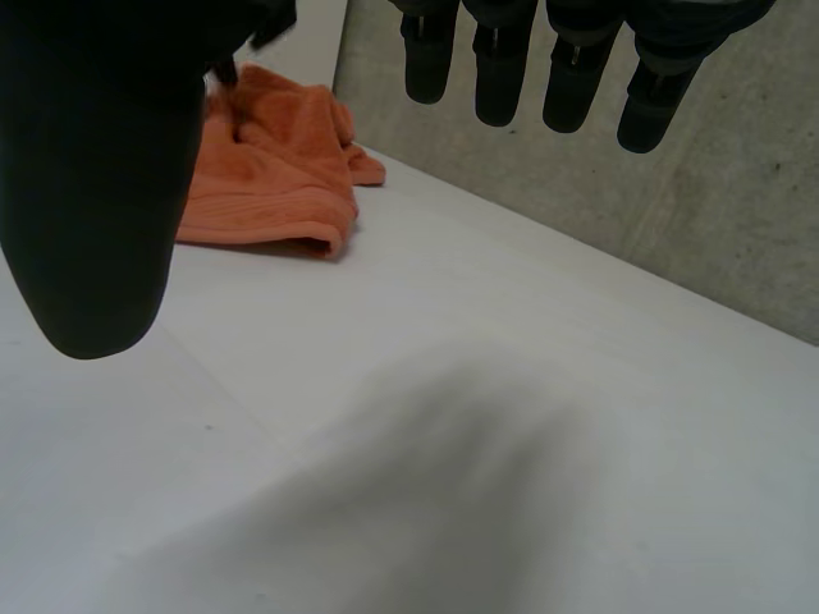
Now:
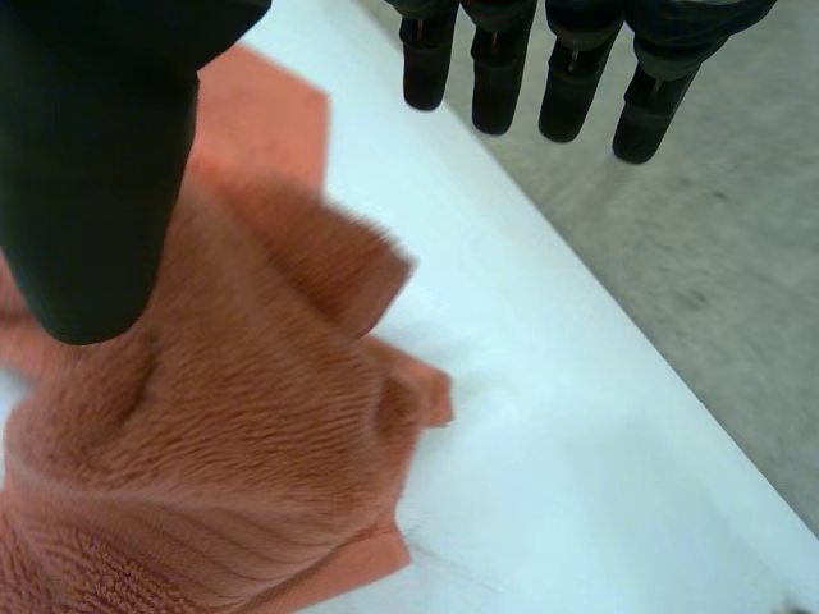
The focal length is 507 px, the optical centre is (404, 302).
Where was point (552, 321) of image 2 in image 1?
[725, 372]
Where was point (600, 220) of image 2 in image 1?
[695, 242]
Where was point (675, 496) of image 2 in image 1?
out of view
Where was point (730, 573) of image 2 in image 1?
out of view
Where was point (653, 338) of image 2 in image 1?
out of view
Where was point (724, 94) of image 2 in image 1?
[777, 64]
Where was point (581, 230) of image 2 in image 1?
[677, 260]
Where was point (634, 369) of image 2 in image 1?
out of view
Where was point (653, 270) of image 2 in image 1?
[785, 270]
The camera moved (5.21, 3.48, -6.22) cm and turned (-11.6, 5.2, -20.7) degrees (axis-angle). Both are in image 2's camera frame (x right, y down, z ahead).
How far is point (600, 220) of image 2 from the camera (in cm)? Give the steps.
In image 1: (695, 242)
Lens distortion: small
Without the rotation = (695, 242) rotated by (11.6, -5.2, 20.7) degrees = (664, 240)
Disparity in x = 664 - 600 = 64 px
Pixels from centre = 664 - 404 = 260 px
Depth = (focal length * move right - pixels from centre * move ahead) / disparity = (507 * 5.21 - 260 * (-6.22)) / 64 = (2641.47 - (-1617.2)) / 64 = 4258.67 / 64 = 66.5 cm
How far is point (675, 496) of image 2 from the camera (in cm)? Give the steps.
In image 1: out of view, so can't triangulate
Depth: about 40.9 cm
